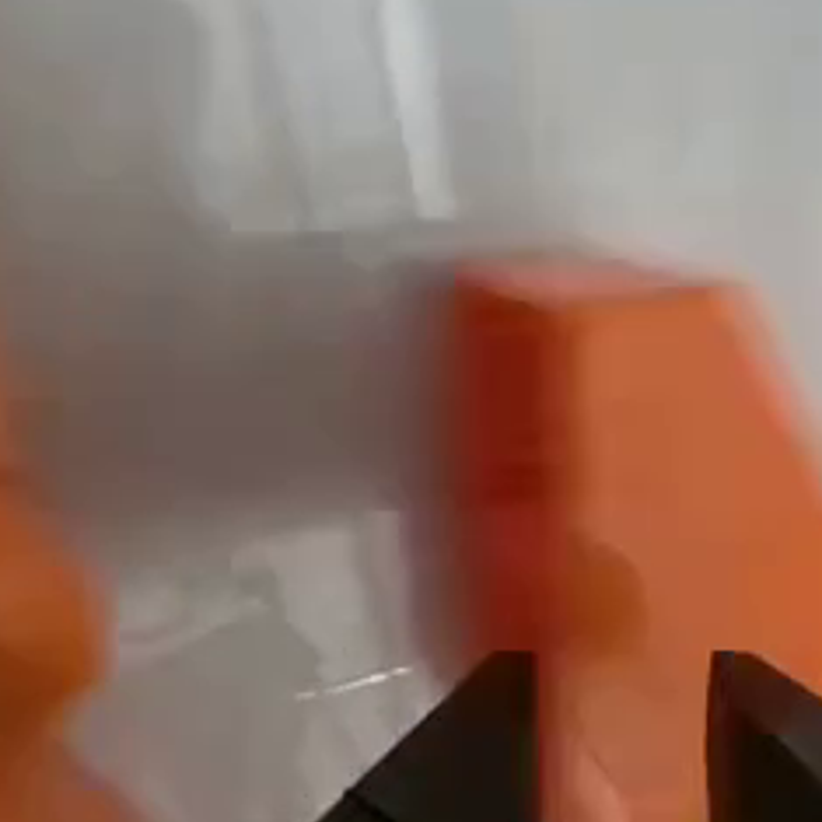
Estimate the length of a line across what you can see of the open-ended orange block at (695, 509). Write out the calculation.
Physical size ≈ 4.5 cm
Edge pixels: (473, 594), (819, 463)
Size in pixels = √((819 - 473)² + (594 - 463)²) = 370 px
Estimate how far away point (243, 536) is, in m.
0.137
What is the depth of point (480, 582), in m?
0.145
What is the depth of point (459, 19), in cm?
12.8
